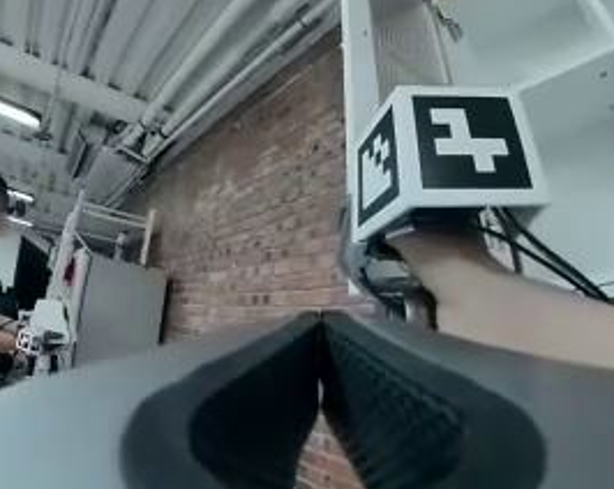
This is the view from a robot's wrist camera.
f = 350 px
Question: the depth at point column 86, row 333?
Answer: 191.1 cm

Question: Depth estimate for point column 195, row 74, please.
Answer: 186.7 cm

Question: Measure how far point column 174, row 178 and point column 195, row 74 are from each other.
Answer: 116.2 cm

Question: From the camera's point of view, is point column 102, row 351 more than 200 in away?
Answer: nope

